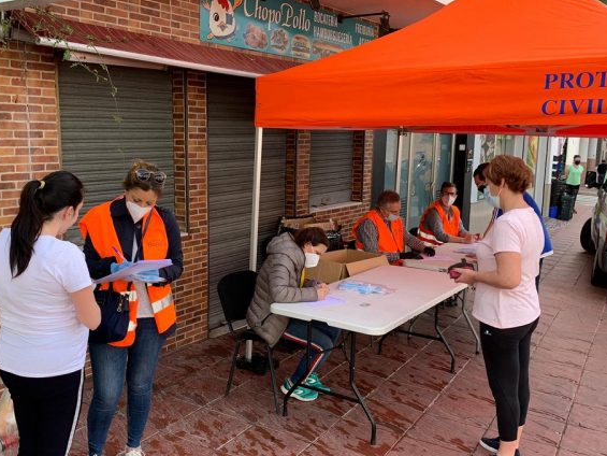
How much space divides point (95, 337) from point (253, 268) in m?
2.27

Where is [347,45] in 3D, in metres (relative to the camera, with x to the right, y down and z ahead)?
(0.59, -2.48, 8.36)

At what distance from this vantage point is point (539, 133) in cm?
663

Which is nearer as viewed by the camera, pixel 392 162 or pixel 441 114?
pixel 441 114

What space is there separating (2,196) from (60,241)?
2080 millimetres

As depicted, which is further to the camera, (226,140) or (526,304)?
(226,140)

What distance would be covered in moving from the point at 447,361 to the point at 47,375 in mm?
4228

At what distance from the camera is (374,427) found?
4.15 metres

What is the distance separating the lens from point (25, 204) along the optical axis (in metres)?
2.42

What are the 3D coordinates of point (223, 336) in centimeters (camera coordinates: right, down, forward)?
(-85, 116, 640)

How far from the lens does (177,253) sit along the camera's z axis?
3499 mm

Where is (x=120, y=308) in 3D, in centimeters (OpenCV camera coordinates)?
(-97, 42, 314)

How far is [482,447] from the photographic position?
13.8ft

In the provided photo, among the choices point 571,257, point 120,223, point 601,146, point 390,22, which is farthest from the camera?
point 601,146

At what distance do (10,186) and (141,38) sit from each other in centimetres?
161

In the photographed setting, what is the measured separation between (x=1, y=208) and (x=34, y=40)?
3.90ft

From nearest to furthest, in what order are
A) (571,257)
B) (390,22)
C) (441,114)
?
(441,114), (390,22), (571,257)

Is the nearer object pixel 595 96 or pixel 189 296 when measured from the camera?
pixel 595 96

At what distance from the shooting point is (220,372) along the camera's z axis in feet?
17.5

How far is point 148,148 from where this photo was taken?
18.3ft

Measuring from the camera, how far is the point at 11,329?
8.11 feet

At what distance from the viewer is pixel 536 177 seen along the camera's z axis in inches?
722

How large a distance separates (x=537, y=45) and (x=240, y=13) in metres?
3.42
